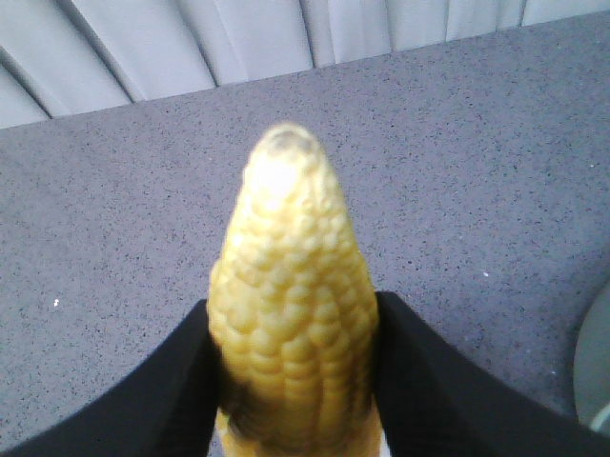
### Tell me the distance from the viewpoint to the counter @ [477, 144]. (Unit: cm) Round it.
48 centimeters.

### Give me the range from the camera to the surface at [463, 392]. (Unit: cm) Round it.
7 centimeters.

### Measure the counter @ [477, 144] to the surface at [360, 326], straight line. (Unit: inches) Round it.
17 inches.

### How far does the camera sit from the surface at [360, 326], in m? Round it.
0.10 meters.

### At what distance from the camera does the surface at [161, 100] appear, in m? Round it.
0.63 meters.

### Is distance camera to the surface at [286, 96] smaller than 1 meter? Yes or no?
Yes.

